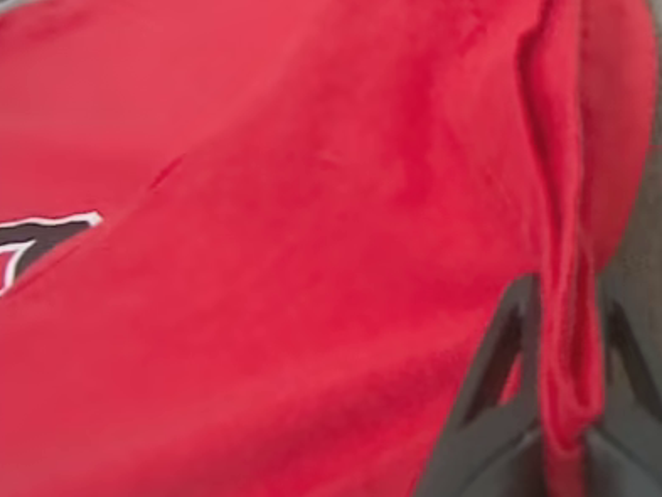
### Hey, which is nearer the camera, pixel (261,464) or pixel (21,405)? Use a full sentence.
Pixel (261,464) and pixel (21,405) differ in depth, and the closer of them is pixel (261,464).

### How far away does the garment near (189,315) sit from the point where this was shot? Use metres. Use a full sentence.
The distance from the camera to the garment near (189,315) is 0.16m.

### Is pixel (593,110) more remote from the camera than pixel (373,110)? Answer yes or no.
no

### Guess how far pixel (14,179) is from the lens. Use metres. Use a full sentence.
Along the camera's viewing axis, pixel (14,179) is 0.24m out.

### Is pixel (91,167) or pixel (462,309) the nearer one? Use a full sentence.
Between pixel (462,309) and pixel (91,167), the nearer to the camera turns out to be pixel (462,309).

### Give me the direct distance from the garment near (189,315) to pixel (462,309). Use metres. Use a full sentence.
distance from the garment near (189,315) to pixel (462,309) is roughly 0.05m

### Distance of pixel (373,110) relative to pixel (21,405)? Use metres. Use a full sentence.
Going straight from pixel (21,405) to pixel (373,110) covers 0.08m.

